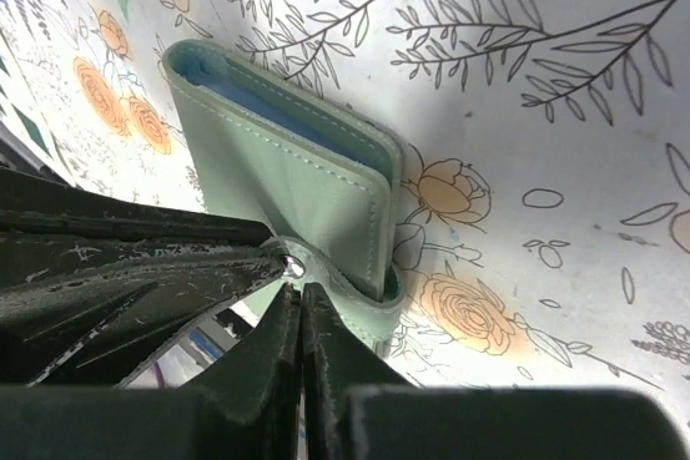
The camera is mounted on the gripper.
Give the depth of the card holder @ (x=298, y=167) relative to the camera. Roughly 0.127 m from the viewpoint.
